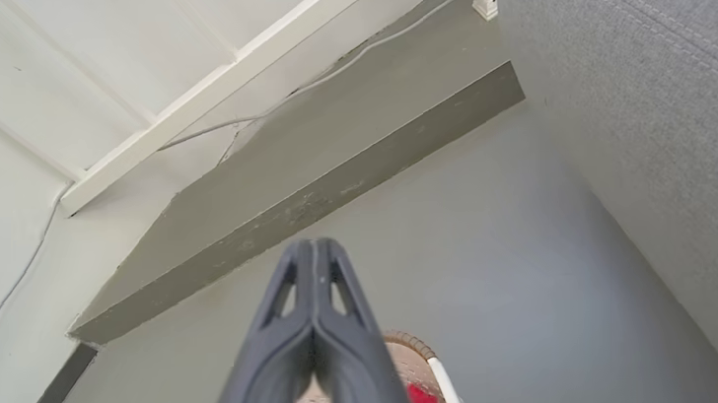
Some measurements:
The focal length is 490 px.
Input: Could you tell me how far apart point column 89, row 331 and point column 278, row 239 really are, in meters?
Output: 0.461 m
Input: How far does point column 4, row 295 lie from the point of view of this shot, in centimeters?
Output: 82.5 cm
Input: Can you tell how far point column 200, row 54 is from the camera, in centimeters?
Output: 93.6 cm
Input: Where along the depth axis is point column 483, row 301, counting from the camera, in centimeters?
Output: 57.8 cm
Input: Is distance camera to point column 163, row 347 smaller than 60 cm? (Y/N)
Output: N
